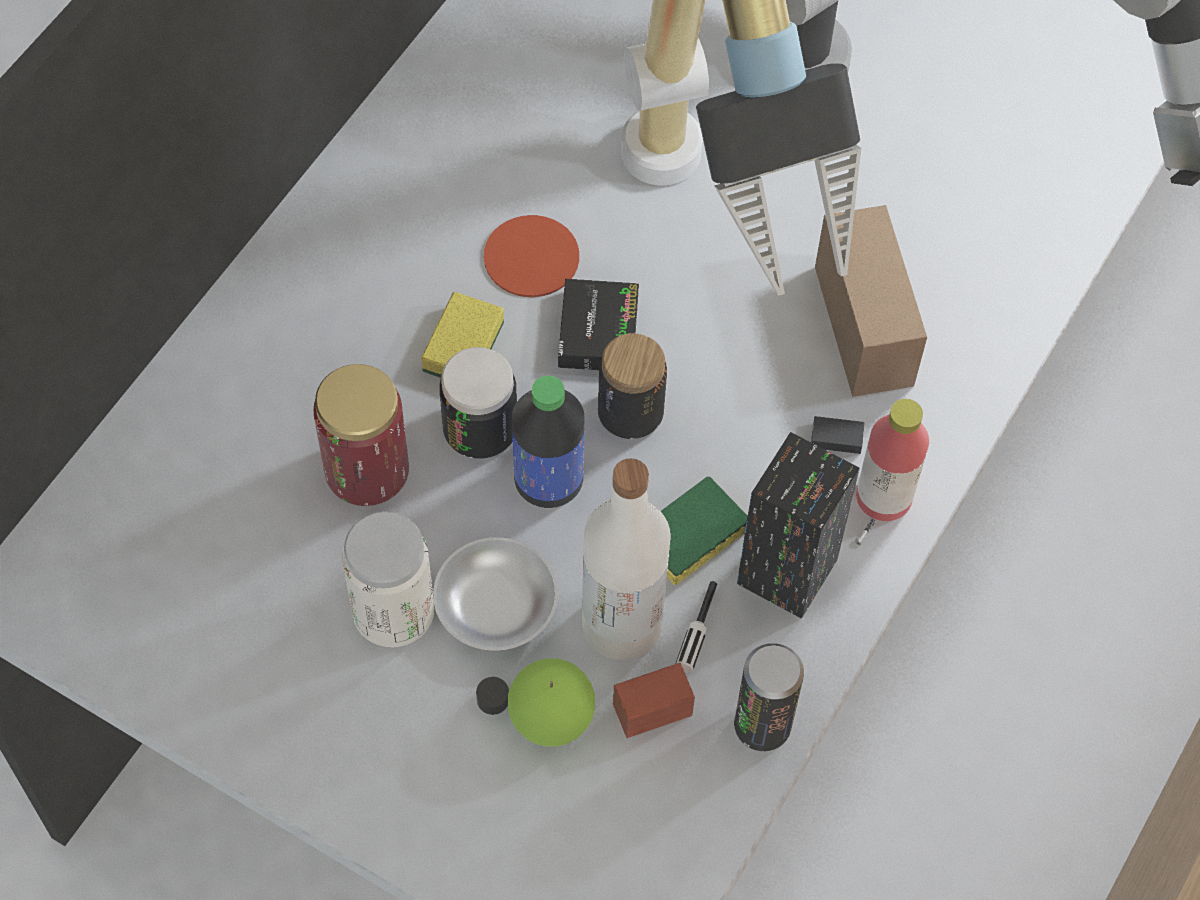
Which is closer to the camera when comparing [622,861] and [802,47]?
[622,861]

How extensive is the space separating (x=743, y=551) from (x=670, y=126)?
0.482 meters

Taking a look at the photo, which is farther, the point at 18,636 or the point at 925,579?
the point at 925,579

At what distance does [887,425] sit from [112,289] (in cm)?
73.4

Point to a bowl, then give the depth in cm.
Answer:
[495,593], 220.2 cm

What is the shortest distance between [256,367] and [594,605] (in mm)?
464

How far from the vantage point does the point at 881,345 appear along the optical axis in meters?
2.235

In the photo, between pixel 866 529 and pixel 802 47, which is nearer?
pixel 866 529

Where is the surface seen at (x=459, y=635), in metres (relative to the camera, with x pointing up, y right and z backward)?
(-0.173, -0.131, -2.164)

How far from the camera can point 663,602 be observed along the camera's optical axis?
2127 millimetres

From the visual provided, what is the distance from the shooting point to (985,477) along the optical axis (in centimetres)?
300.7

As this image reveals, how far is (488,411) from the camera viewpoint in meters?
2.196

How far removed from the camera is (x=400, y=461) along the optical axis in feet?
7.246

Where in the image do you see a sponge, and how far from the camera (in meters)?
(701, 527), 2.214 meters

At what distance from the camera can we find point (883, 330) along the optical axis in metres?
2.240

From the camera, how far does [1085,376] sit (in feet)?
10.110

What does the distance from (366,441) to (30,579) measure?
35.8 centimetres

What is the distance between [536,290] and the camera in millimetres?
2365

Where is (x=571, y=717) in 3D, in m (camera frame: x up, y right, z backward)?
(-0.240, -0.026, -2.081)
